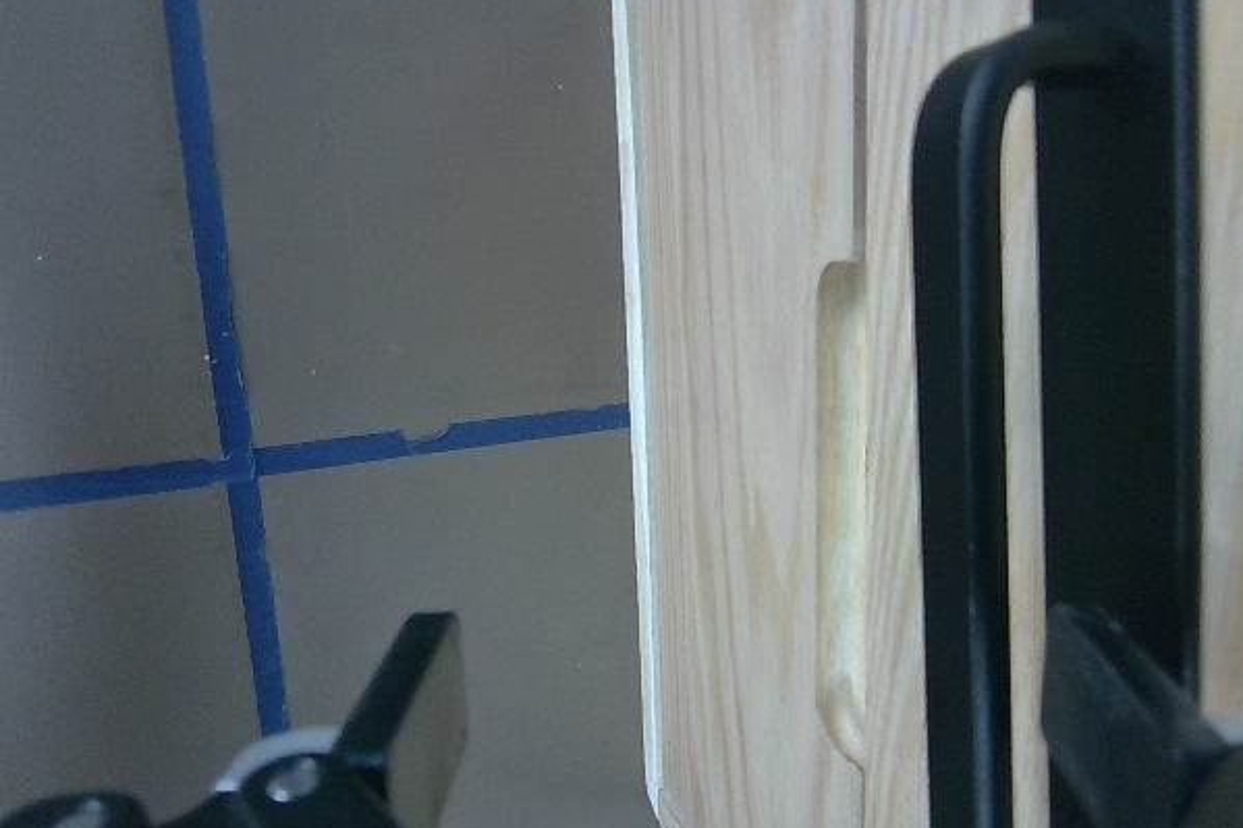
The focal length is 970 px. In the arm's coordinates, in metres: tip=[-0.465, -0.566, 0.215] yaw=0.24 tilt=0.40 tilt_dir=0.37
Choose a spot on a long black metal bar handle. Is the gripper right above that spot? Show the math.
Long black metal bar handle: at (957, 144)
Spot straight below the gripper: (503, 431)
Offset right in the picture ≈ 0.023 m
Offset up in the picture ≈ 0.077 m
Picture right, in the arm's axes = (cos(yaw), sin(yaw)) = (cos(0.24), sin(0.24)) = (0.971, 0.238)
Picture up, in the arm's axes = (-sin(yaw), cos(yaw)) = (-0.238, 0.971)
Move = offset right · picture right + offset up · picture up = 0.023 · (0.971, 0.238) + 0.077 · (-0.238, 0.971) = (0.004, 0.080) m
Target = tip + move = (-0.465, -0.566) + (0.004, 0.080) = (-0.461, -0.486) m
Distance to move = √(0.004² + 0.080²) = 0.080 m
Lined up (within 0.02 m)? 0.080 ≥ 0.02, so no
